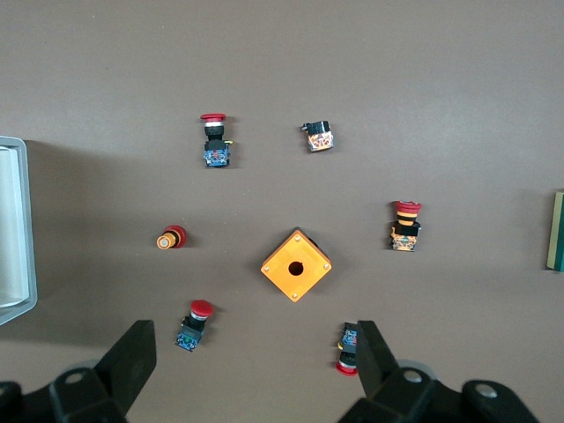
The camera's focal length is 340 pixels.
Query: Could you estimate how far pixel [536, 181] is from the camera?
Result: 521 mm.
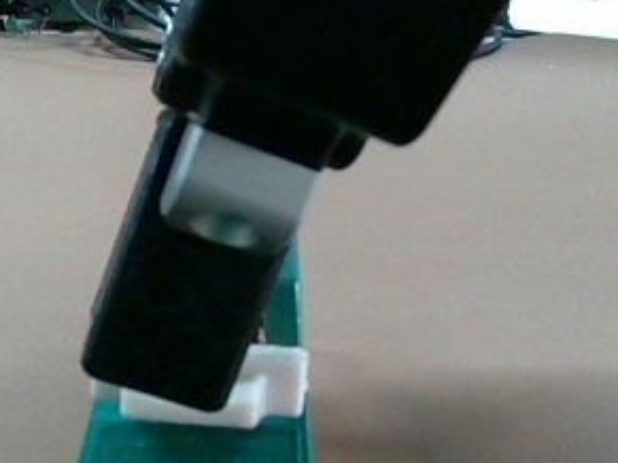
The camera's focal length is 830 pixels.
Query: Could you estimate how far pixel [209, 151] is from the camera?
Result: 122 mm.
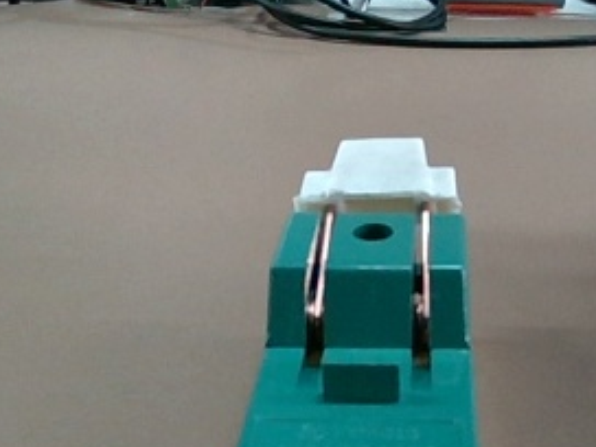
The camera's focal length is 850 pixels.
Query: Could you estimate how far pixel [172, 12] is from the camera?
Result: 625 mm.
